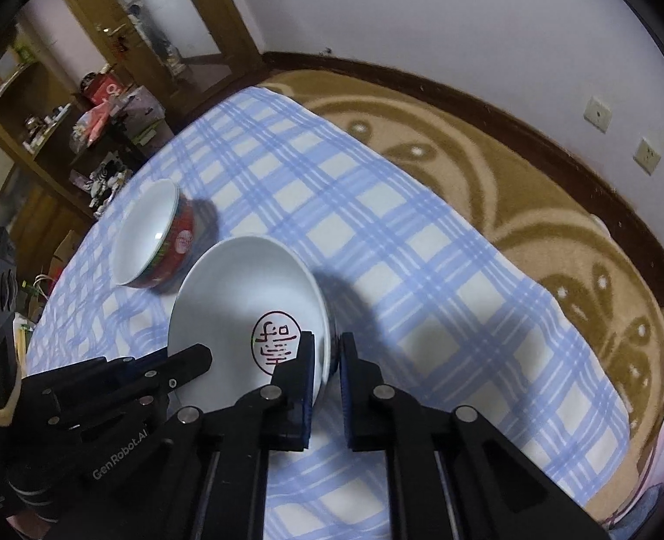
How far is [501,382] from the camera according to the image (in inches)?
5.14

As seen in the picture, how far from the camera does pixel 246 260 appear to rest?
15.4 cm

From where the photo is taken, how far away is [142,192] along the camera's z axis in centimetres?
32.7

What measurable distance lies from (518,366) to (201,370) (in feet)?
0.647

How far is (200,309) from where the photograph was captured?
15.9cm

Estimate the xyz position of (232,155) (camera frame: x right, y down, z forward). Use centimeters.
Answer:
(-11.6, -13.5, 28.1)

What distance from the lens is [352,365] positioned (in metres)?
0.096

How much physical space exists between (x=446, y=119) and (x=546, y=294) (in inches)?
8.47

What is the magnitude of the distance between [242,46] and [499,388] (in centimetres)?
222.9

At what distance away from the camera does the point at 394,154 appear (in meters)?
0.239

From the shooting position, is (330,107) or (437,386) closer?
(437,386)

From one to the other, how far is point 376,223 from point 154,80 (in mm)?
1943

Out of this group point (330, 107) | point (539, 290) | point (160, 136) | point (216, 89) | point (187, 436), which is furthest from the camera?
point (216, 89)

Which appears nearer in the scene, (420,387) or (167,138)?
(420,387)

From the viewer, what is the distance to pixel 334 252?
0.650 ft

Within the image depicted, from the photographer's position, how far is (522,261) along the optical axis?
0.551ft

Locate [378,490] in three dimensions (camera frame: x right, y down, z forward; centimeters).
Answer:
(2.9, 13.3, 12.1)

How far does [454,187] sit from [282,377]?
0.208 metres

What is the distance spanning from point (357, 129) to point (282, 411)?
0.280 metres

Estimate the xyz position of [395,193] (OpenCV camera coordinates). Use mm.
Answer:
(52, -62, 209)

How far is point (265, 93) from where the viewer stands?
1.129ft

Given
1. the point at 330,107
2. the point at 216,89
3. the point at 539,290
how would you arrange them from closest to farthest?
the point at 539,290, the point at 330,107, the point at 216,89
